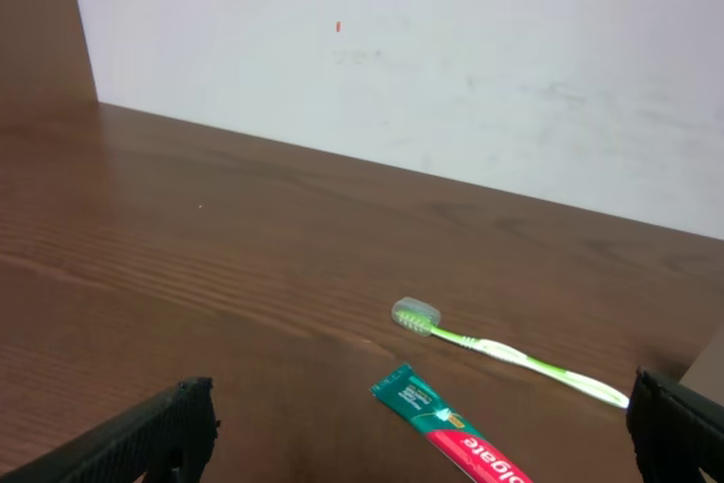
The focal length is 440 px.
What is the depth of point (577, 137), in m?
0.570
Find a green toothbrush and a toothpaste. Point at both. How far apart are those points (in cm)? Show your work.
Green toothbrush: pixel (414, 314), depth ≈ 35.5 cm
Toothpaste: pixel (402, 391), depth ≈ 29.1 cm
Difference in the image plane ≈ 4.1 cm
Depth difference = 35.5 - 29.1 = 6.4 cm
Distance = sqrt(difference in the image plane^2 + depth difference^2) = sqrt(4.1^2 + 6.4^2) = 7.6 cm
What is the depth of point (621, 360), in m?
0.364
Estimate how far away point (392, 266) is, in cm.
42.4
